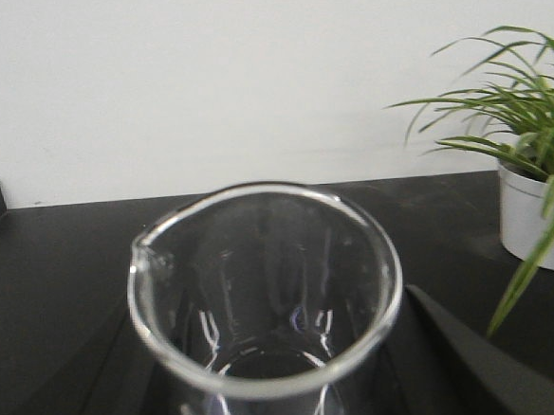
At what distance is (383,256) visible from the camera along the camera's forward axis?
0.363 feet

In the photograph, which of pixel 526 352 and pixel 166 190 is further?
pixel 166 190

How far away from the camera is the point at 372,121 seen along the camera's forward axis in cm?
90.0

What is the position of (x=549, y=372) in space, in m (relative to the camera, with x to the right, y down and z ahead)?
(0.259, 0.158, 0.459)

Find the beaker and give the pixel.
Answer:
(266, 294)

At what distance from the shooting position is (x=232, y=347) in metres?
0.135

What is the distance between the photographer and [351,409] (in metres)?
0.094

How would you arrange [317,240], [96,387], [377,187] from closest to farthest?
[96,387] → [317,240] → [377,187]

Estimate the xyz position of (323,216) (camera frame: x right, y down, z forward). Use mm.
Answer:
(12, 2, 124)

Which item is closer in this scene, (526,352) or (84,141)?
(526,352)

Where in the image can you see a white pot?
[534, 209]

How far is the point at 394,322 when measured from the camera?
9.8cm

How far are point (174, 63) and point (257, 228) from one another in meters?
0.752

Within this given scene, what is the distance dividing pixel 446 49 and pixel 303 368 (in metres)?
0.844

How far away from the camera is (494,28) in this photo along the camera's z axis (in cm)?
82.5

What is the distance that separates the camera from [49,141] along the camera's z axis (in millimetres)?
859

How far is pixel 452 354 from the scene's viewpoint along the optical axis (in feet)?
0.285

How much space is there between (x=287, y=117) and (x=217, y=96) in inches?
5.34

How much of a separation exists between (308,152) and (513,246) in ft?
1.341
